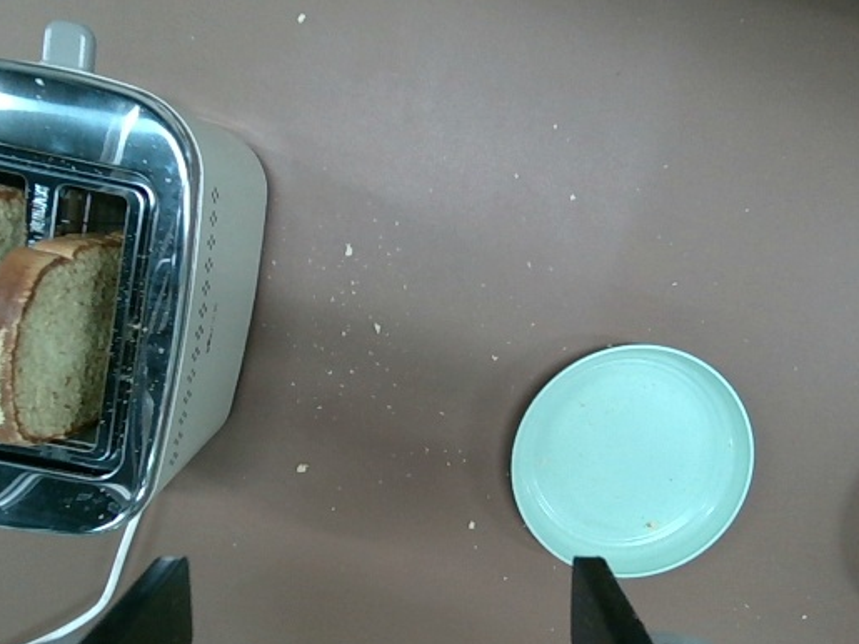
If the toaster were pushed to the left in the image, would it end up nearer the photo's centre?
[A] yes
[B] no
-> [B]
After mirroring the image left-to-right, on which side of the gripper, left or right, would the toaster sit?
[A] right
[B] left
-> [A]
